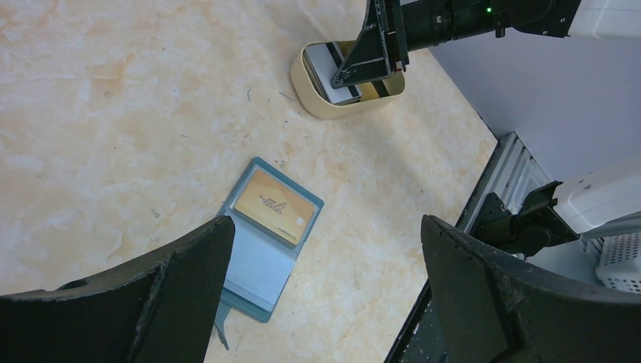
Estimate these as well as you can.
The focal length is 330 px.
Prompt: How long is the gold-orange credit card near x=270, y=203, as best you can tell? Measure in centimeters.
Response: It's about 8.7 centimeters long.

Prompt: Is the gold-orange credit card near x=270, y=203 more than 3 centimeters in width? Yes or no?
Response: Yes.

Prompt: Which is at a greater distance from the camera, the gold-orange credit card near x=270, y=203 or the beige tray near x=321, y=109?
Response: the beige tray

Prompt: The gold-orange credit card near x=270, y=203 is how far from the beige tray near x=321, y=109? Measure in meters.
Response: About 0.153 meters apart.

